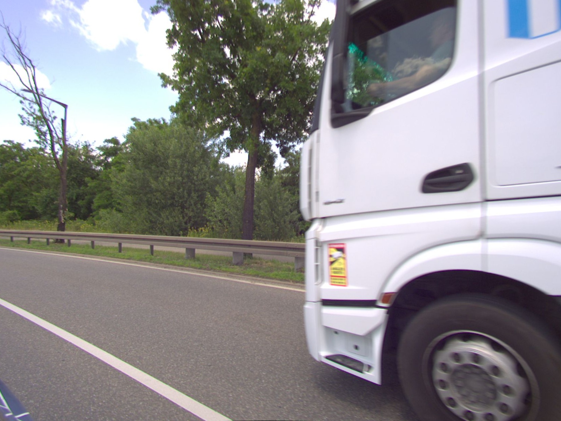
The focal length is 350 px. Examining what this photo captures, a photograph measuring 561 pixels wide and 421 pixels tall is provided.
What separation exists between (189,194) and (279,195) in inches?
300

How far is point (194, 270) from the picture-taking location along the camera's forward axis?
10156mm

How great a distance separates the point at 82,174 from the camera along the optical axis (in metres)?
38.9

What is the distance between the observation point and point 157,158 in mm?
20210

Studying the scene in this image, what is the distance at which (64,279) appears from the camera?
968cm

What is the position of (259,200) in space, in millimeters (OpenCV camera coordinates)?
(-1014, -480, 16704)

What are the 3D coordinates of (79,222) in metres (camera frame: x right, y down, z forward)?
(-22.47, 1.36, 38.38)

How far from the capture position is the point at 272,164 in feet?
37.3

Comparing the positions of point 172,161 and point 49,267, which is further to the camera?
point 172,161

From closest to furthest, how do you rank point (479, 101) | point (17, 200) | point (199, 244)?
point (479, 101)
point (199, 244)
point (17, 200)

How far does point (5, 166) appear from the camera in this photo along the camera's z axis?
43.7m

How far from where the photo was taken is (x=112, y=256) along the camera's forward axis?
14.8m

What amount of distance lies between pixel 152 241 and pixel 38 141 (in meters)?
7.27

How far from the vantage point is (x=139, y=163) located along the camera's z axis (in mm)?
19918

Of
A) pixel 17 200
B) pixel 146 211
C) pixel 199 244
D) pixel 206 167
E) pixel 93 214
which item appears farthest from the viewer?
pixel 17 200

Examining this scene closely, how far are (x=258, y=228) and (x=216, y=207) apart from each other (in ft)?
15.1

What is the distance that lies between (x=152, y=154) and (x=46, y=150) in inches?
197

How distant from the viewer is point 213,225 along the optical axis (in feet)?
59.4

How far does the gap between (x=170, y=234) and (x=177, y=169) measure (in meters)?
3.51

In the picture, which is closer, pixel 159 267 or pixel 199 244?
pixel 159 267

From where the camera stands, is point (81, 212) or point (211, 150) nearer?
point (211, 150)

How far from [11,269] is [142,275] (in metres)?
5.87

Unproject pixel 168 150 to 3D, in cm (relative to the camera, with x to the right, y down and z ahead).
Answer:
(-672, -351, 2081)
